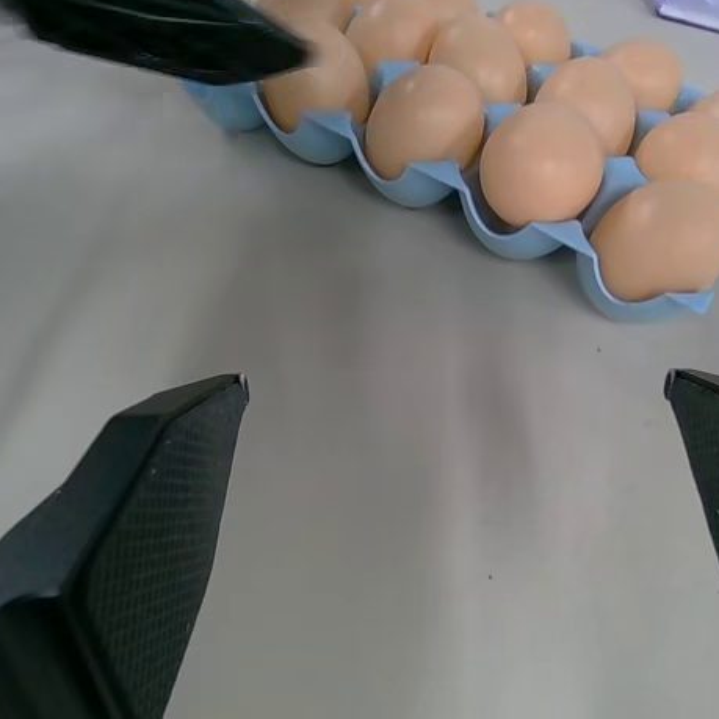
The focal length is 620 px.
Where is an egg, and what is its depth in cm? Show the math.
Pixel: (541, 158)
Opposite edges: (480, 170), (602, 155)
Span in the image = √((602 - 480)² + (170 - 155)²) = 123 px
True span ≈ 4.2 cm
Distance = focal length · true span / span in the image = 620 · 4.2 / 123 = 21.2 cm
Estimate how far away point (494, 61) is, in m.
0.24
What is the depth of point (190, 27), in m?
0.17
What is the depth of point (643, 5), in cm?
47.5
